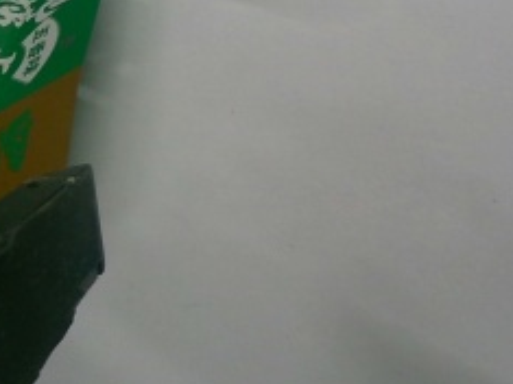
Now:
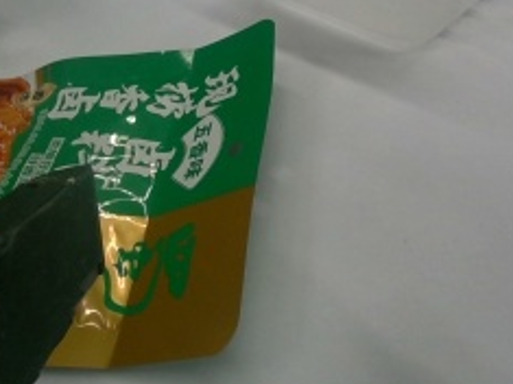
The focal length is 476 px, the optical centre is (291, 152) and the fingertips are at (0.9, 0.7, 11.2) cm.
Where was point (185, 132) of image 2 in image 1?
[25, 37]
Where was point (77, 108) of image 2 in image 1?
out of view
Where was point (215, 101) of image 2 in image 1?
[52, 6]
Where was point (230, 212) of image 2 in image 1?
[60, 93]
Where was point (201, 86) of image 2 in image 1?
out of view
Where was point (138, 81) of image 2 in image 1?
out of view
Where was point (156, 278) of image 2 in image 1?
out of view
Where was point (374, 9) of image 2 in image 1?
out of view
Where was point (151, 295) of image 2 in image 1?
out of view
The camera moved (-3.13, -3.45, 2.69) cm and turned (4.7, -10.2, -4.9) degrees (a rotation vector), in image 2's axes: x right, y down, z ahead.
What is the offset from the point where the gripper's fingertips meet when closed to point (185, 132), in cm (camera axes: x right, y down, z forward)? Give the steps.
Same point in image 1: (25, 37)
Lens distortion: small
With the camera's turn undone = (25, 37) rotated by (-4.7, 10.2, 4.9) degrees = (138, 68)
Shift in y = 68 − 132 = -64 px
Pixels from centre = 68 − 152 = -84 px
Depth = (focal length × move down − pixels from centre × move ahead) / shift = (476 × (-3.45) − (-84) × 2.69) / (-64) = (-1642.2 − (-225.96)) / (-64) = -1416.24 / (-64) = 22.1 cm
Right of the camera = (x − centre x) × depth / focal length = (185 − 291) × 22.1 / 476 = -4.9 cm
Down from the camera = (y − centre y) × depth / focal length = (132 − 152) × 22.1 / 476 = -0.9 cm
From the fingertips = (right, down, depth) − fingertips = (-4.9, -0.9, 22.1) − (0.9, 0.7, 11.2) = (-5.8, -1.6, 10.9) cm
Between the fingers? no
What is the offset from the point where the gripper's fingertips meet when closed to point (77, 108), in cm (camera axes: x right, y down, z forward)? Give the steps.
Same point in image 1: out of view, so can't triangulate
Depth ≈ 23.6 cm
Right of the camera = (x − centre x) × depth / focal length = (77 − 291) × 23.6 / 476 = -10.6 cm
Down from the camera = (y − centre y) × depth / focal length = (108 − 152) × 23.6 / 476 = -2.2 cm
From the fingertips = (right, down, depth) − fingertips = (-10.6, -2.2, 23.6) − (0.9, 0.7, 11.2) = (-11.5, -2.9, 12.4) cm
Between the fingers? no
